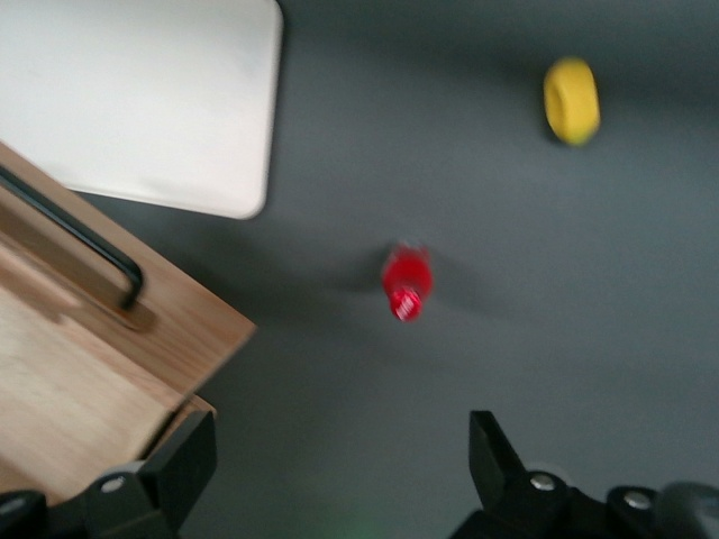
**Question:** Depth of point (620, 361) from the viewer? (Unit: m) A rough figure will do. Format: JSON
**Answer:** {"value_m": 0.57}

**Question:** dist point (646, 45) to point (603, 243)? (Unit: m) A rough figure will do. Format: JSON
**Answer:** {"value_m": 0.23}

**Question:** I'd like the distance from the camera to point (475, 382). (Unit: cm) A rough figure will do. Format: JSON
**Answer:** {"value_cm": 59}

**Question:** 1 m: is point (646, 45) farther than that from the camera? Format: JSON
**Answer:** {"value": false}

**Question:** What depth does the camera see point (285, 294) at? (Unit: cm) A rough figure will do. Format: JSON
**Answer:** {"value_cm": 58}

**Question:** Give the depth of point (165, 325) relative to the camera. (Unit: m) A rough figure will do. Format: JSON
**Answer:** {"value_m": 0.29}

